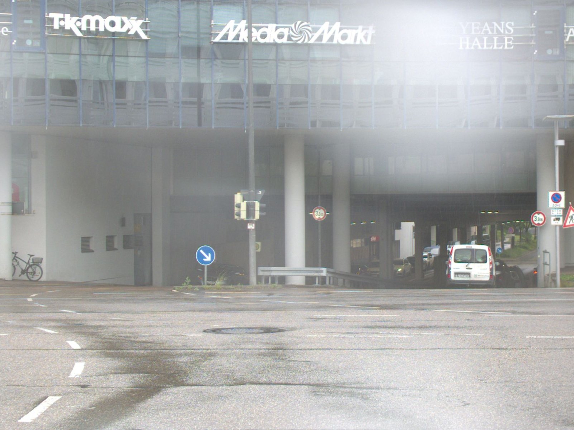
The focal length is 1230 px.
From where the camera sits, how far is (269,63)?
45119mm

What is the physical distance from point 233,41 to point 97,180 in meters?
10.3

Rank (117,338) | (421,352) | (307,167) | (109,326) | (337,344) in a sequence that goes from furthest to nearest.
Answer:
(307,167) → (109,326) → (117,338) → (337,344) → (421,352)

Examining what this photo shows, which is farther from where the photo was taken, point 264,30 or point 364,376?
point 264,30

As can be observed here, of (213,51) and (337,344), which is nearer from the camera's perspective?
(337,344)

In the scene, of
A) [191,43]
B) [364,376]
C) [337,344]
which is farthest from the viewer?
[191,43]

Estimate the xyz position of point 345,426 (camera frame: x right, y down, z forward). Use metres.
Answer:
(0.43, 1.54, 8.98)

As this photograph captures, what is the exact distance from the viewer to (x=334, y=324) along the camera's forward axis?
62.7ft

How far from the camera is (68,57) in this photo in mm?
43140

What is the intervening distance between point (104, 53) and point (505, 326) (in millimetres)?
27858

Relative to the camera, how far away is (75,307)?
24.6 metres

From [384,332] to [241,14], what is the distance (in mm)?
28826

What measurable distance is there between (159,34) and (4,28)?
5.51m

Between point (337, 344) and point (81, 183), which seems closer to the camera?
point (337, 344)

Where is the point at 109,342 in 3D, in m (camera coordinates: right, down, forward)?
(-2.35, 1.68, 16.30)

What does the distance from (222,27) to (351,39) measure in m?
4.75

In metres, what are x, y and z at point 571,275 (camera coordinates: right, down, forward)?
(10.64, 2.24, 45.95)

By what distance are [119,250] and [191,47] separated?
493 inches

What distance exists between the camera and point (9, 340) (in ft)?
55.5

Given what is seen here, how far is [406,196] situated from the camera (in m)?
65.8

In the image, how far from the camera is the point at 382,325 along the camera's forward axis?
62.3 feet

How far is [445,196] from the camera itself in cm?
6529

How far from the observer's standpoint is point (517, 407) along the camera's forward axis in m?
10.1
